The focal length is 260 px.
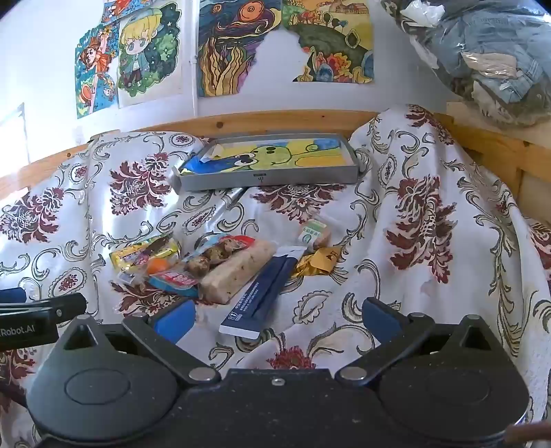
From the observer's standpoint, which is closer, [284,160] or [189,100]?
[284,160]

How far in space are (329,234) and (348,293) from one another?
12.3 centimetres

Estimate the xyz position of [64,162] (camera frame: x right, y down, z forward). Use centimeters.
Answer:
(-54.2, -19.0, 46.2)

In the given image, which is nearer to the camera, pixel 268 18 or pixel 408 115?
pixel 408 115

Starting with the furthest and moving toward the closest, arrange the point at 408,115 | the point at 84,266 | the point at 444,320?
the point at 408,115, the point at 84,266, the point at 444,320

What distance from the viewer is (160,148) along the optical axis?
1.803ft

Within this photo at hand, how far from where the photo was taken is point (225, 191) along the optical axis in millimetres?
499

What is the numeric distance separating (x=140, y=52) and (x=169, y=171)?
1.738ft

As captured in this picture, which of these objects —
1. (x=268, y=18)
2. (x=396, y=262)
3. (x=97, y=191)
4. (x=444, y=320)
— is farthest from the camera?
(x=268, y=18)

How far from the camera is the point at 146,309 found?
0.255 meters

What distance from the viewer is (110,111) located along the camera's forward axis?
0.698 m

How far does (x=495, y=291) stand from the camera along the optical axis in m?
0.184

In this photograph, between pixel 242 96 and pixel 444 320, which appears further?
pixel 242 96

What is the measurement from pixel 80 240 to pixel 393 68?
2.945 ft

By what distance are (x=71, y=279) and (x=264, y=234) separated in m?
0.327

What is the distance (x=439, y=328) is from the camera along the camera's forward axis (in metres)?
0.073

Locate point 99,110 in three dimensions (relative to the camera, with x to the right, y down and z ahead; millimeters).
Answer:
(-663, -472, 693)

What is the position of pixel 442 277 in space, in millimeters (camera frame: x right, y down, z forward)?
(177, 43, 238)

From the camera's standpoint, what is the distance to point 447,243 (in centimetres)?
25.8

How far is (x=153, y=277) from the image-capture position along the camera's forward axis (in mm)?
302

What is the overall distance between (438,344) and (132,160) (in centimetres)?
63.2

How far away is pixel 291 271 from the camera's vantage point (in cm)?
32.0

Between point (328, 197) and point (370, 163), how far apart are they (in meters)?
0.127
